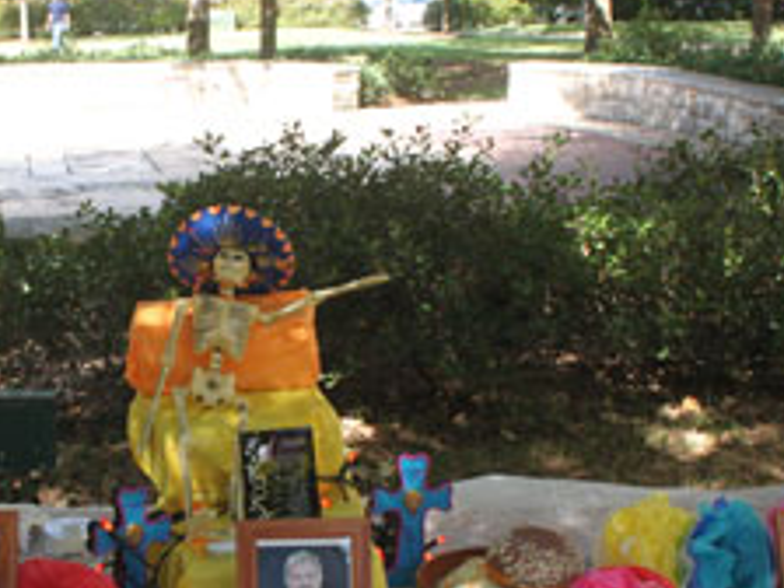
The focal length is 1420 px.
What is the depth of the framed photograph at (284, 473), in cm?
292.8
